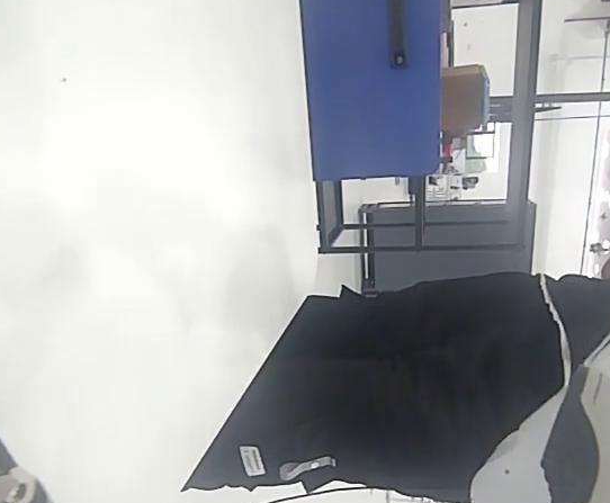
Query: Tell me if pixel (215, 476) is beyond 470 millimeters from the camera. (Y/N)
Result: Y.
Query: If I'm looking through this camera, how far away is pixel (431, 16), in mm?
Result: 690 millimeters.
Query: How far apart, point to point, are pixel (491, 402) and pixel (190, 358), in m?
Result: 0.567 meters.
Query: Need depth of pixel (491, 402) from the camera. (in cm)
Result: 76.1 centimeters.
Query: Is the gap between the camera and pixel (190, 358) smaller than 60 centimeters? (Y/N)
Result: Y.
